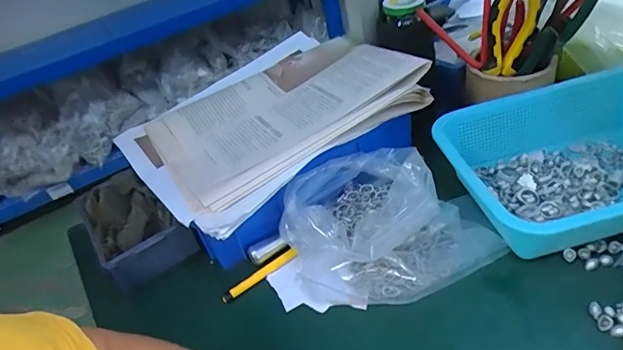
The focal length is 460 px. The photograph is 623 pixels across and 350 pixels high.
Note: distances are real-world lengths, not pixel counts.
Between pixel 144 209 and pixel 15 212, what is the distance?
2.225m

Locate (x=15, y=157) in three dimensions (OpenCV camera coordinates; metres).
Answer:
(-1.580, -0.094, 2.445)

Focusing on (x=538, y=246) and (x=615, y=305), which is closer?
(x=615, y=305)

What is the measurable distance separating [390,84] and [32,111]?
243.1cm

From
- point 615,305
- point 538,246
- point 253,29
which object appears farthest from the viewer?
point 253,29

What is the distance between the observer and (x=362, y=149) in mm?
492

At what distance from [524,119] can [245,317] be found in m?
0.370

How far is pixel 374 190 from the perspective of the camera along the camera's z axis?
1.599 feet

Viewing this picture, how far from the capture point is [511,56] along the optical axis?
1.654ft

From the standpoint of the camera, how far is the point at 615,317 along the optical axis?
0.367 metres

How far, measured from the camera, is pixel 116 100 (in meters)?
2.320

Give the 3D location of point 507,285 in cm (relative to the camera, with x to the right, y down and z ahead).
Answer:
(17.5, 9.9, 41.0)

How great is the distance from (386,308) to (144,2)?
6.876 feet

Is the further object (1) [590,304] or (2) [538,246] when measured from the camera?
(2) [538,246]

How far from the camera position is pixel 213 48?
1.842 m

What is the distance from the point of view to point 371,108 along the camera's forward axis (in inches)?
18.26

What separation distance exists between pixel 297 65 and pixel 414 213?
265 millimetres

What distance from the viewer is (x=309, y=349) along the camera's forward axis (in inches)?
16.12

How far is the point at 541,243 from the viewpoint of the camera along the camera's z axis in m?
0.419

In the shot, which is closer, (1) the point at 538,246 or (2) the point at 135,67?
(1) the point at 538,246

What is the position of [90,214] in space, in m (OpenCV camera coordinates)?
(-0.255, 0.045, 0.531)

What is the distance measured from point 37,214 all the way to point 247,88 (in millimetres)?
2095

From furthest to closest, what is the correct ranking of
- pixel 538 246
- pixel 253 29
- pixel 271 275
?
1. pixel 253 29
2. pixel 271 275
3. pixel 538 246
